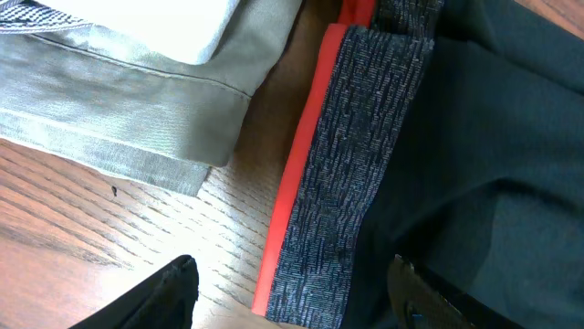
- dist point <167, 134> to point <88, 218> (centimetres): 8.4
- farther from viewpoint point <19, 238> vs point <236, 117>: point <19, 238>
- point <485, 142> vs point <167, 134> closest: point <167, 134>
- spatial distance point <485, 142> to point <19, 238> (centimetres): 26.0
